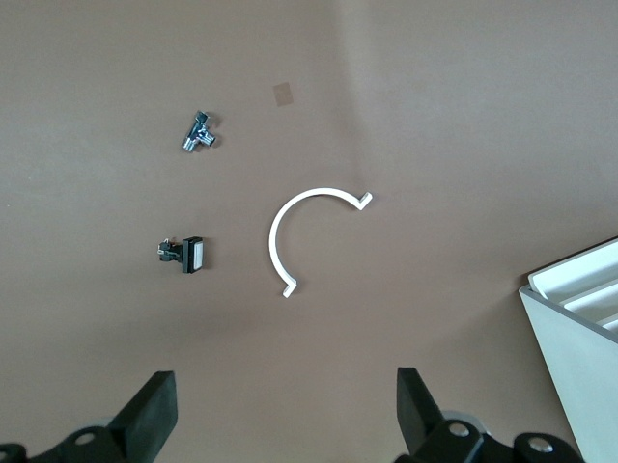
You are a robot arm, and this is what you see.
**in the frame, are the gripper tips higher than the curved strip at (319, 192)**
no

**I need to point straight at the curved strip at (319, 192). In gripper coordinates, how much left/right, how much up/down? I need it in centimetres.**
right by 2.0 cm and up by 9.1 cm

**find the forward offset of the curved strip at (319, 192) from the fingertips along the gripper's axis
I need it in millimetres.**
398 mm

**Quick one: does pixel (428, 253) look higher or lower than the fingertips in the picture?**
higher

